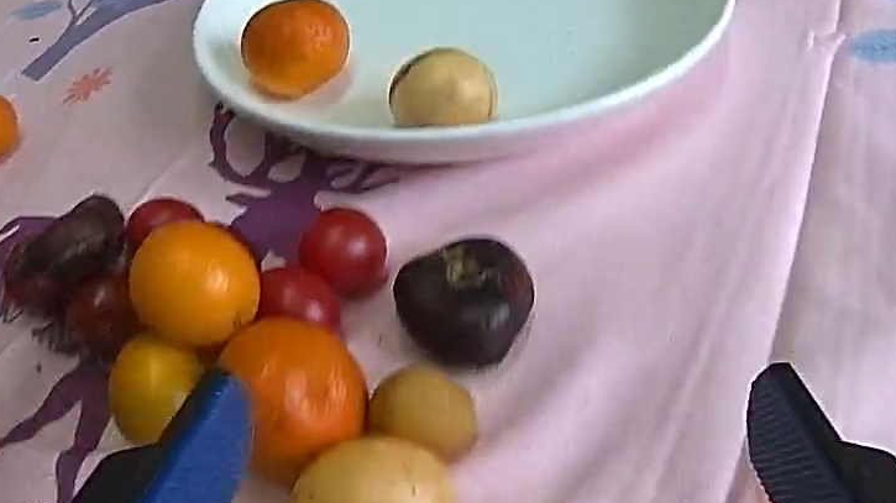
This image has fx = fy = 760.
Pretend the robot grabs the yellow passion fruit located at <444, 88> and brings it to the orange mandarin located at <295, 47>. Does the gripper carry it left or right in the frame?
Answer:
Left.
Is the width of the orange mandarin located at <295, 47> over 0.94 inches? Return a boolean.
Answer:
True
